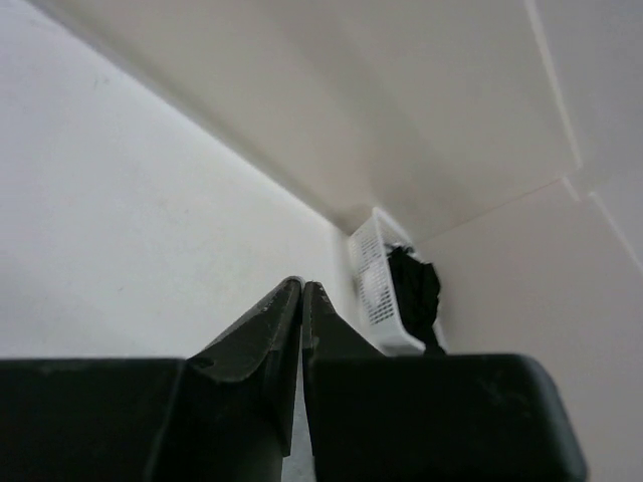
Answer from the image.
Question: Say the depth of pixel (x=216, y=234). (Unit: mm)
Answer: 624

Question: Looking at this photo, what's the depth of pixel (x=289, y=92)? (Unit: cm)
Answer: 69.6

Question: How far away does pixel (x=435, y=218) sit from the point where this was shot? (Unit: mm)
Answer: 1037

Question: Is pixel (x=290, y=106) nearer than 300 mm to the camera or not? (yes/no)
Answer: No

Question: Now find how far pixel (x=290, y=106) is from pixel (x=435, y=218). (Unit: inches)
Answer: 20.3

